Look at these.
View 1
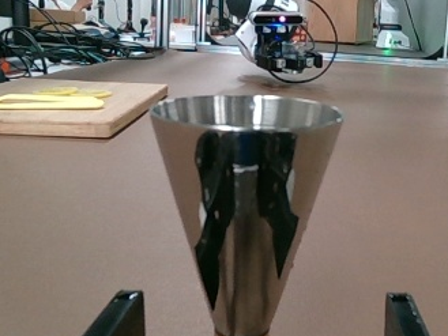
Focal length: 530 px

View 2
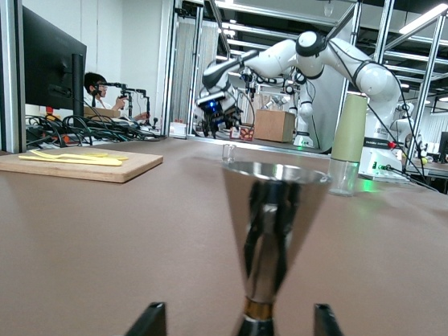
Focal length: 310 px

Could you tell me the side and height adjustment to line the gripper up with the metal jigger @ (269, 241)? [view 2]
right by 14 mm, up by 49 mm
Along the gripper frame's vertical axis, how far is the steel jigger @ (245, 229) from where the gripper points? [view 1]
up by 41 mm
